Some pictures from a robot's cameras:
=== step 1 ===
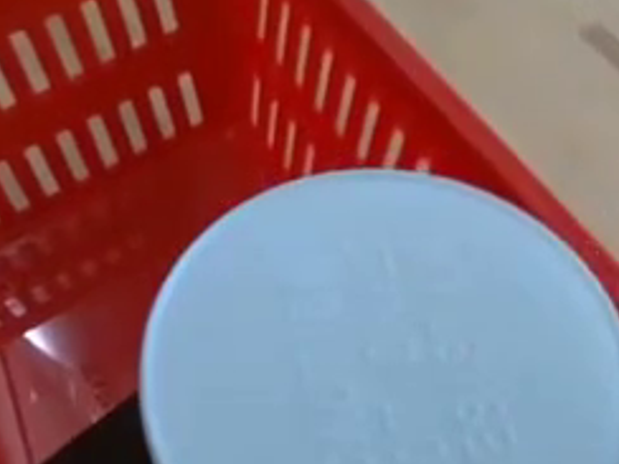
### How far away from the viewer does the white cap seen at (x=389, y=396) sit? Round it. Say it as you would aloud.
seven centimetres

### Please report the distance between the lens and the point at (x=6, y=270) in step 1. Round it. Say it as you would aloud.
seventeen centimetres

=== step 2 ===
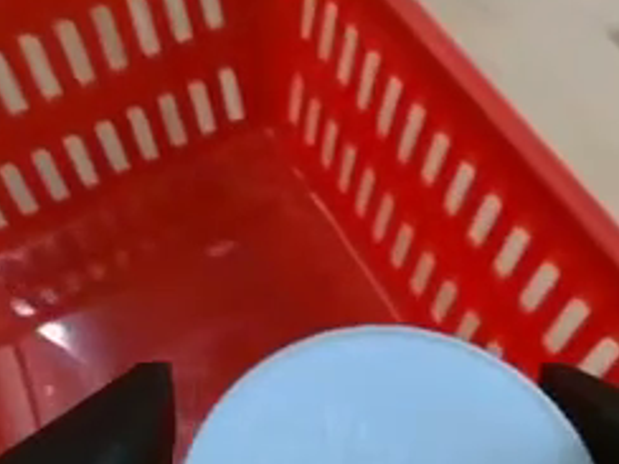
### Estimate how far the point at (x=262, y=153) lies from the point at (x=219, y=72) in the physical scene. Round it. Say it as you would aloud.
two centimetres

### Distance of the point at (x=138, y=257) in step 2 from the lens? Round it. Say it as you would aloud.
seventeen centimetres

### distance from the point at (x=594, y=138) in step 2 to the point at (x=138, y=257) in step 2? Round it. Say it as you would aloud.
eleven centimetres

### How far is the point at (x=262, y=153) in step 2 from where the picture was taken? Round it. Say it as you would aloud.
nineteen centimetres

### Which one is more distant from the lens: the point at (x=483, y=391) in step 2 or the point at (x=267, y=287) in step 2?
the point at (x=267, y=287) in step 2

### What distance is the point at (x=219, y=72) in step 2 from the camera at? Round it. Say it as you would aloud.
seventeen centimetres

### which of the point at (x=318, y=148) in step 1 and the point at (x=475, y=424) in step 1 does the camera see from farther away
the point at (x=318, y=148) in step 1

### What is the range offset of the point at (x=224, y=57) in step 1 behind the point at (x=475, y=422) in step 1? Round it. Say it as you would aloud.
ten centimetres

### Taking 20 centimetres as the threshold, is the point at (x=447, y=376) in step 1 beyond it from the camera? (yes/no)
no

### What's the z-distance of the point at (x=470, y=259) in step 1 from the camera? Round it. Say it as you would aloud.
eight centimetres

